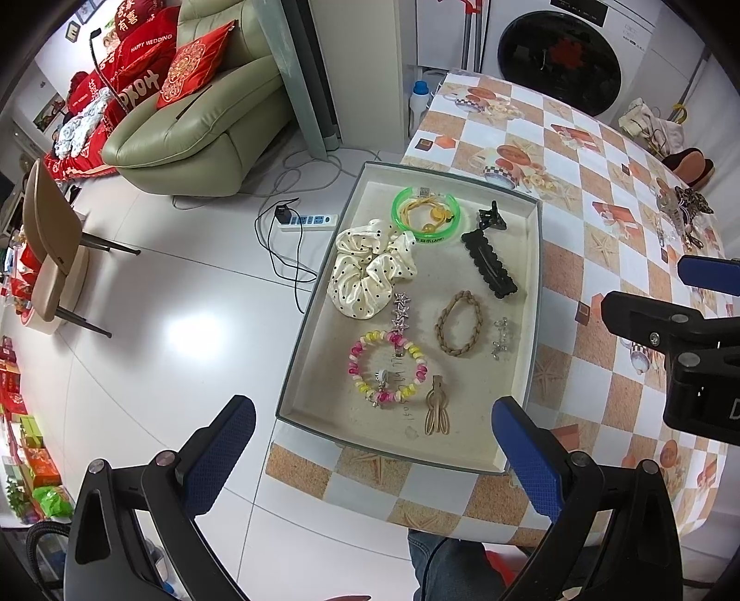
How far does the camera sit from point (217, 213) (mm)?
1078 mm.
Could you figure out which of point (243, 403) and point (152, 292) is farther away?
The more distant is point (152, 292).
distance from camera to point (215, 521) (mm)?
Roughly 736 mm.
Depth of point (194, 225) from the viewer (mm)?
About 1079 mm.
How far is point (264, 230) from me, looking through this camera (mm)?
About 1019 mm.
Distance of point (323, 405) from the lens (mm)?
It's roughly 266 mm from the lens.
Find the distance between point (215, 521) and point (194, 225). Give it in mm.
Around 1250 mm, point to point.
